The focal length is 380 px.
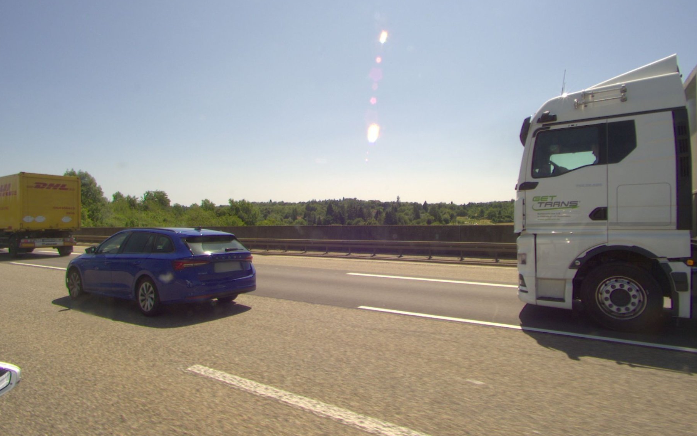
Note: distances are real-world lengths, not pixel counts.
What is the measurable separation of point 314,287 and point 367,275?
304cm

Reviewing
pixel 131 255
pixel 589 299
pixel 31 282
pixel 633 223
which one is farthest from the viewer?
pixel 31 282

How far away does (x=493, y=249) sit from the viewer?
46.1 ft

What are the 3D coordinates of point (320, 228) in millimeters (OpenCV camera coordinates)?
(-1432, 526, 19912)

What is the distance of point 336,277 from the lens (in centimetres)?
1101

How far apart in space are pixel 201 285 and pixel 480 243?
40.2 ft

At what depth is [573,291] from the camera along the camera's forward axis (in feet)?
19.1

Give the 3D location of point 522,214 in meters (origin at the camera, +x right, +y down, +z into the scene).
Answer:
(2.85, -0.05, 6.12)

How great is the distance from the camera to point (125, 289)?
6781 mm

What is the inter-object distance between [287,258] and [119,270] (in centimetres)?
1048

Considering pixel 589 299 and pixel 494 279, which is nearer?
pixel 589 299

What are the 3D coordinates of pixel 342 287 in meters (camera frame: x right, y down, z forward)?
(-0.13, 1.64, 9.30)

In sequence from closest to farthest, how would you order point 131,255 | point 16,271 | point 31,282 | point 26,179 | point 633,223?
point 633,223 < point 131,255 < point 31,282 < point 16,271 < point 26,179

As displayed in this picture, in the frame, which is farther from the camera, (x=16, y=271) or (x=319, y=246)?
(x=319, y=246)

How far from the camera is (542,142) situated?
5.98 m

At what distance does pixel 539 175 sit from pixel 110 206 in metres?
80.3

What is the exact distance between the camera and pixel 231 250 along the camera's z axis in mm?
6385

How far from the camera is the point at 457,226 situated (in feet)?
52.3

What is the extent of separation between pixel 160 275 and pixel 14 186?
18956 millimetres

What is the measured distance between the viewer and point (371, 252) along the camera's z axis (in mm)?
18218

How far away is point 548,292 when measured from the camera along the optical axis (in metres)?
5.98

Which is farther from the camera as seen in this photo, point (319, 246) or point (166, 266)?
point (319, 246)

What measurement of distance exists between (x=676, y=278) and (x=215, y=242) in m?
7.10
